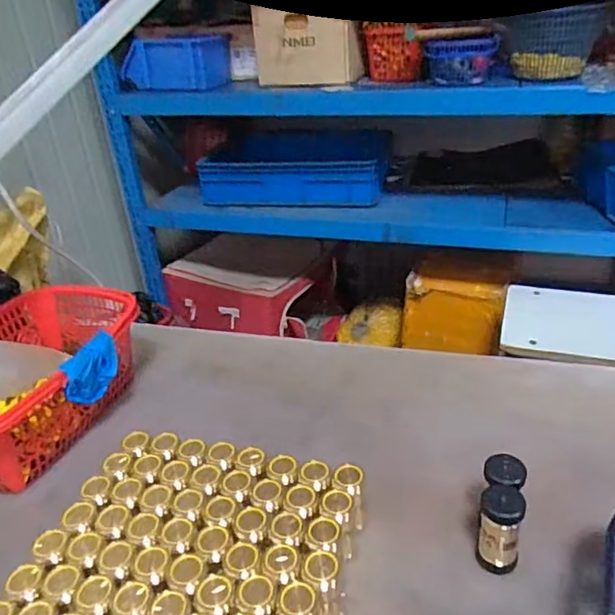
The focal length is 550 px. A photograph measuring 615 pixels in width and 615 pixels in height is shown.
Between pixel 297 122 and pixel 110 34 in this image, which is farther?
pixel 297 122

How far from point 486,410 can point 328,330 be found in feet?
3.943

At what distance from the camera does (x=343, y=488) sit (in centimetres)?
50.3

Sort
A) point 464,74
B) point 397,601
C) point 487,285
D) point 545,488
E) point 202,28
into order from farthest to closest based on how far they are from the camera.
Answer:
point 202,28 → point 487,285 → point 464,74 → point 545,488 → point 397,601

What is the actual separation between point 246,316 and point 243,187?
14.10 inches

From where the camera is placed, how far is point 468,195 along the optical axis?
1.427 metres

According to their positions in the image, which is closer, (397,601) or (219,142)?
(397,601)

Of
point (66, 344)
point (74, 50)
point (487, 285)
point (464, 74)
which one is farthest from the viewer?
point (487, 285)

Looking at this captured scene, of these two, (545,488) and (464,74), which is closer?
(545,488)

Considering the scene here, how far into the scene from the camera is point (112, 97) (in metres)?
1.367

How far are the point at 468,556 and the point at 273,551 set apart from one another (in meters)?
0.183

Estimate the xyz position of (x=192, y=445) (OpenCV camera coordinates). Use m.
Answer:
(-0.117, 0.140, 0.561)

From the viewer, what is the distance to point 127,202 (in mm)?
1525

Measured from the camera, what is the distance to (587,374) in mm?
696

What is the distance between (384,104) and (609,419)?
34.08 inches

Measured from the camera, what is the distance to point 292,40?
120.7cm

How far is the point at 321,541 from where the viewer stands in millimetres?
459

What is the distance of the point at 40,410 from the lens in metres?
0.587

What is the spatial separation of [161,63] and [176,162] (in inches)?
12.69

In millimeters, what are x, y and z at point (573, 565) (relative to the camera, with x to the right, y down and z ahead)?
(230, 223, 476)

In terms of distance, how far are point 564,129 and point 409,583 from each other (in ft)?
4.386

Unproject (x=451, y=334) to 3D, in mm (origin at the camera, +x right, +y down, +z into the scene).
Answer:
(369, 70, 1412)

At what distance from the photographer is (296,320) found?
62.48 inches
